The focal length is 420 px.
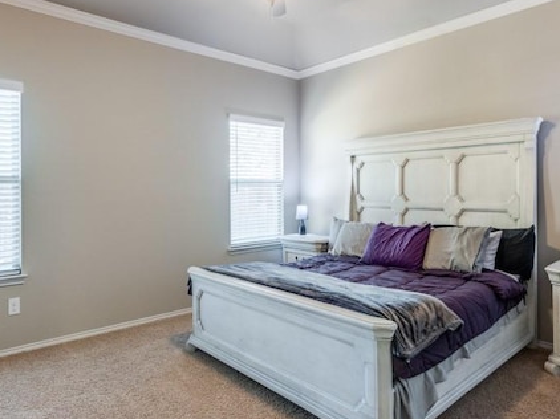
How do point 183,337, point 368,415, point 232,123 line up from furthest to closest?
point 232,123 → point 183,337 → point 368,415

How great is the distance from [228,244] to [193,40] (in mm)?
2257

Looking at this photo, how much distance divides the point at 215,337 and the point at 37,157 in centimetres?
208

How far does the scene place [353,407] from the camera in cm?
216

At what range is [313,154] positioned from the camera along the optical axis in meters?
5.28

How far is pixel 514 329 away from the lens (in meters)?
3.12

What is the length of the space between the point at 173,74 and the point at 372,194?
2447mm

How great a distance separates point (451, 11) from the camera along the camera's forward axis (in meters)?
3.66

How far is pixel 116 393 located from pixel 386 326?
1.88 metres

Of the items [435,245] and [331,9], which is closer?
[435,245]

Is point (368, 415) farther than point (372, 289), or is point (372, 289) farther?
point (372, 289)

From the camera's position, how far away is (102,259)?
12.9 feet

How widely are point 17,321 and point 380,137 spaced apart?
3.67 metres

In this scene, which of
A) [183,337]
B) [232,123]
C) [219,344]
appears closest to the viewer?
[219,344]

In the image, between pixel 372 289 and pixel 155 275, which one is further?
pixel 155 275

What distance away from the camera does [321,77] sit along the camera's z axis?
5.11 metres

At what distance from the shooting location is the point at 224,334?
310 cm

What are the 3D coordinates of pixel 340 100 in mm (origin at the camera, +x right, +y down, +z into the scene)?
(730, -1320, 4908)

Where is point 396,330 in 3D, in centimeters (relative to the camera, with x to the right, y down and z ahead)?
(55, 57, 200)

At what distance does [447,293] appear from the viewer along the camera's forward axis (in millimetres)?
2637

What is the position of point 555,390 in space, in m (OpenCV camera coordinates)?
(1.77, 1.16, 2.71)

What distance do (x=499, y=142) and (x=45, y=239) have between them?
3912 millimetres

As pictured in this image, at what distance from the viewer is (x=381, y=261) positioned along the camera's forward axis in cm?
352
